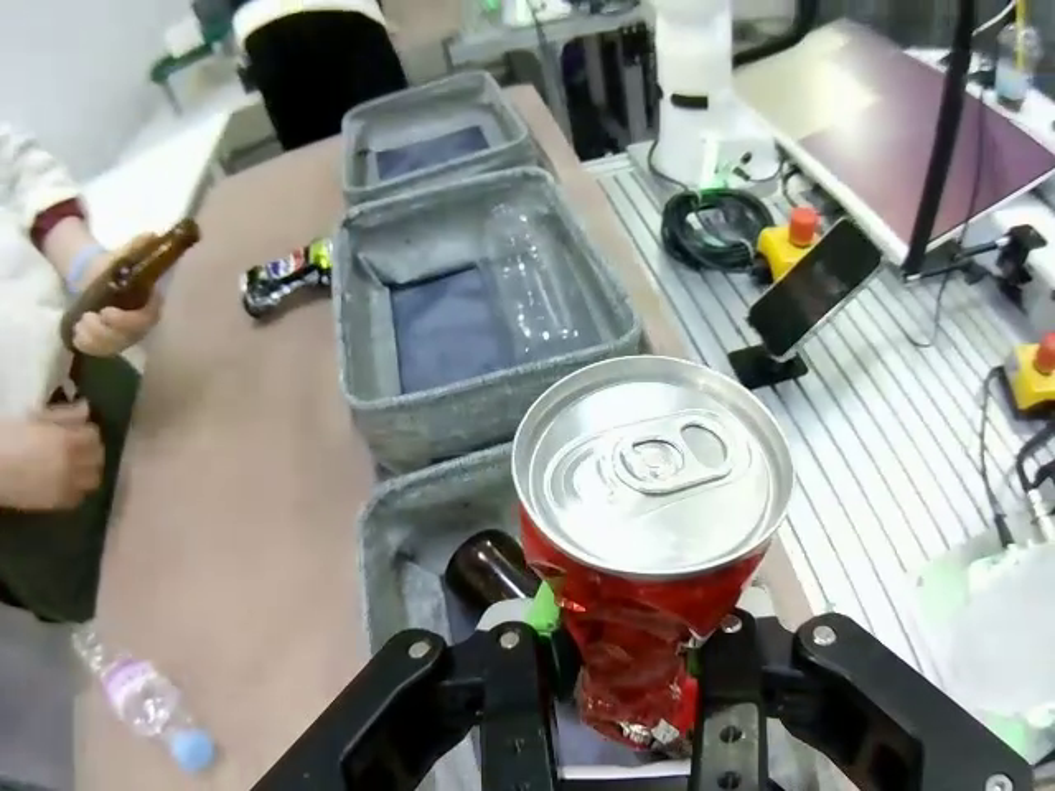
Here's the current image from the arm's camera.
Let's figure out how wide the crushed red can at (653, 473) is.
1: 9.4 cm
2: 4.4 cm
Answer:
2: 4.4 cm
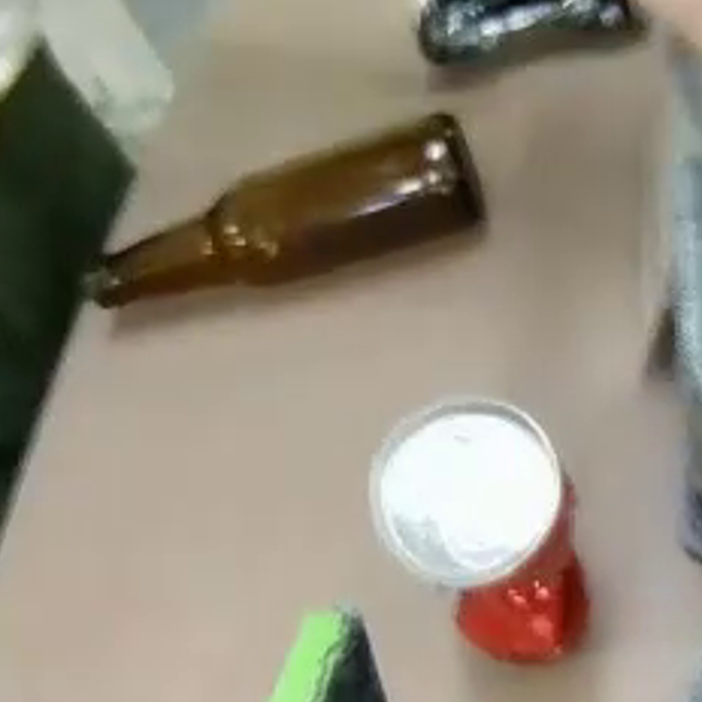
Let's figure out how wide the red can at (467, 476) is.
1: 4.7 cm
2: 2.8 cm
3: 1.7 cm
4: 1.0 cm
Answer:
1: 4.7 cm
